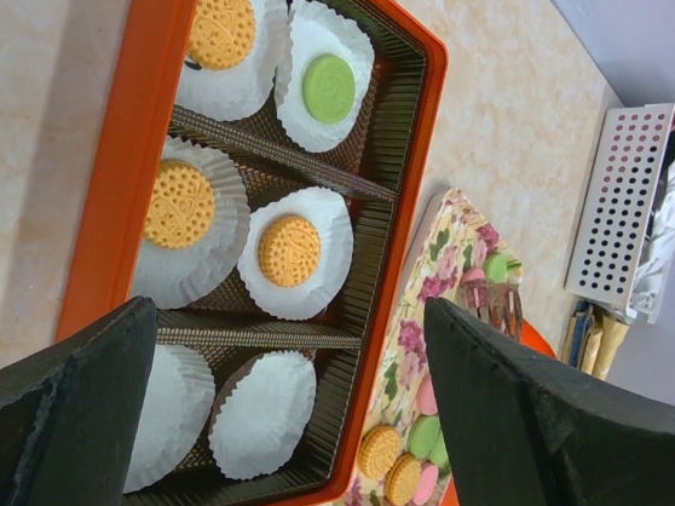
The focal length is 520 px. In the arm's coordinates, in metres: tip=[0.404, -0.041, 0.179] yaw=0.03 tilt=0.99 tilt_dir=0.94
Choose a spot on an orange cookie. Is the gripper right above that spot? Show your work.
Orange cookie: pixel (380, 444)
Spot straight below the gripper: (119, 256)
Offset right in the picture ≈ 0.252 m
Offset up in the picture ≈ -0.206 m
Picture right, in the arm's axes = (cos(yaw), sin(yaw)) = (cos(0.03), sin(0.03)) = (1.000, 0.030)
Picture up, in the arm's axes = (-sin(yaw), cos(yaw)) = (-0.030, 1.000)
Move = offset right × picture right + offset up × picture up = 0.252 × (1.000, 0.030) + (-0.206) × (-0.030, 1.000) = (0.258, -0.198) m
New position = tip + move = (0.404, -0.041) + (0.258, -0.198) = (0.662, -0.239) m
Length of the move = √(0.258² + (-0.198)²) = 0.325 m
Lined up (within 0.02 m)? 0.325 ≥ 0.02, so no
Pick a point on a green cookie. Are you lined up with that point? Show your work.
Green cookie: pixel (327, 85)
Spot straight below the gripper: (119, 256)
Offset right in the picture ≈ 0.166 m
Offset up in the picture ≈ 0.092 m
Picture right, in the arm's axes = (cos(yaw), sin(yaw)) = (cos(0.03), sin(0.03)) = (1.000, 0.030)
Picture up, in the arm's axes = (-sin(yaw), cos(yaw)) = (-0.030, 1.000)
Move = offset right × picture right + offset up × picture up = 0.166 × (1.000, 0.030) + 0.092 × (-0.030, 1.000) = (0.163, 0.097) m
New position = tip + move = (0.404, -0.041) + (0.163, 0.097) = (0.567, 0.056) m
Length of the move = √(0.163² + 0.097²) = 0.190 m
Lined up (within 0.02 m)? 0.190 ≥ 0.02, so no
